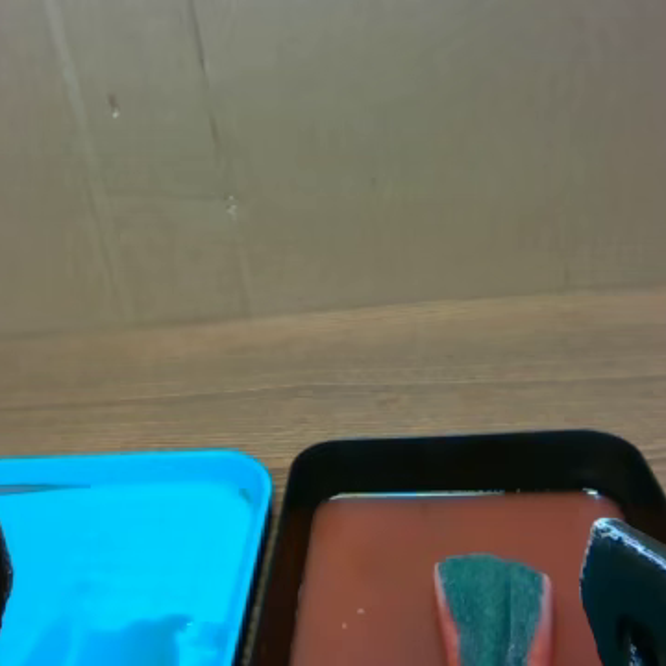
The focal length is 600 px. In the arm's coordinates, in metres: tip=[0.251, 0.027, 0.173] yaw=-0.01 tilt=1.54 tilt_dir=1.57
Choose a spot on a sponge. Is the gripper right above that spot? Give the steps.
Sponge: at (493, 591)
Spot straight below the gripper: below the image
Error right in the image ≈ 0.065 m
Error up in the image ≈ 0.118 m
Image right, in the arm's axes = (cos(yaw), sin(yaw)) = (cos(-0.01), sin(-0.01)) = (1.000, -0.010)
Image up, in the arm's axes = (-sin(yaw), cos(yaw)) = (0.010, 1.000)
Move = error right × image right + error up × image up = 0.065 × (1.000, -0.010) + 0.118 × (0.010, 1.000) = (0.066, 0.117) m
Target = tip + move = (0.251, 0.027) + (0.066, 0.117) = (0.317, 0.144) m
Distance to move = √(0.066² + 0.117²) = 0.134 m
Lined up (within 0.02 m)? 0.134 ≥ 0.02, so no
